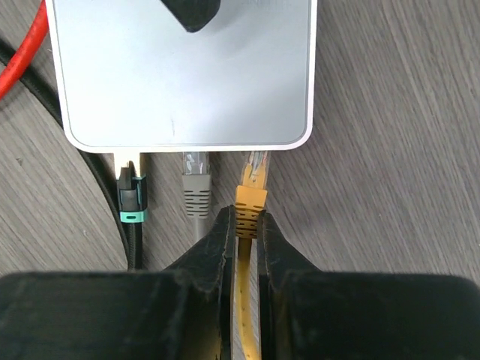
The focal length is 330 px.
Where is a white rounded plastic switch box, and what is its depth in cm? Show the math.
Location: (172, 90)
Edge pixels: (57, 76), (313, 76)
Size in pixels = 313 - 57 = 256 px
Real size ≈ 10.1 cm
Distance = focal length · real size / size in pixels = 330 · 10.1 / 256 = 13.0 cm
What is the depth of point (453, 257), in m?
0.189
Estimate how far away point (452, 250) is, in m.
0.187
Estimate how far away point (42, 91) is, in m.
0.144
